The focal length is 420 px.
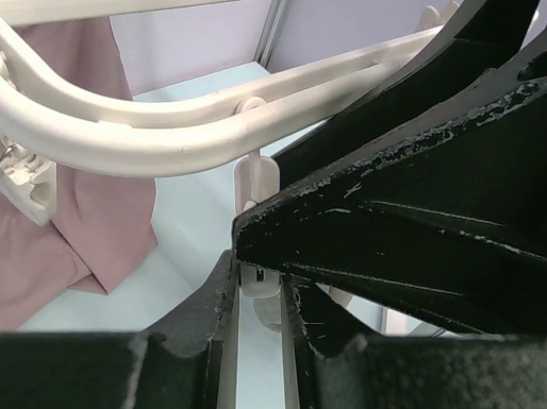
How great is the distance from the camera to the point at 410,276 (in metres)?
0.110

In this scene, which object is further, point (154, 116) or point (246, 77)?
point (246, 77)

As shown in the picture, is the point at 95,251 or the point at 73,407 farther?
the point at 95,251

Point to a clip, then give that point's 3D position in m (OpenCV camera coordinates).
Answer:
(261,181), at (-0.004, -0.007, 0.129)

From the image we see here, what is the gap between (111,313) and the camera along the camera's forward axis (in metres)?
0.485

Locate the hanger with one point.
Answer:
(189, 149)

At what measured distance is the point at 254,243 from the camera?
0.115m

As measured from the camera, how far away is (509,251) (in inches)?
3.88

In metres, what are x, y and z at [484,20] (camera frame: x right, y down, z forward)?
(0.063, -0.055, 0.124)

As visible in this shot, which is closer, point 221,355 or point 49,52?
point 221,355

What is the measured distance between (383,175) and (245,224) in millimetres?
39

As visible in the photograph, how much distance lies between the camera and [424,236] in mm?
102

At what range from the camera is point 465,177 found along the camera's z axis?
0.311 ft

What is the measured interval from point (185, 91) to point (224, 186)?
9.77 inches

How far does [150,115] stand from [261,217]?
0.133 ft

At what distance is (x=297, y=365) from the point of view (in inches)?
2.52

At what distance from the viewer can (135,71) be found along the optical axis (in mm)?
715

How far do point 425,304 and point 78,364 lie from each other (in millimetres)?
95

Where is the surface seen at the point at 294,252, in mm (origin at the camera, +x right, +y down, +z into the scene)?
(6, 13, 114)
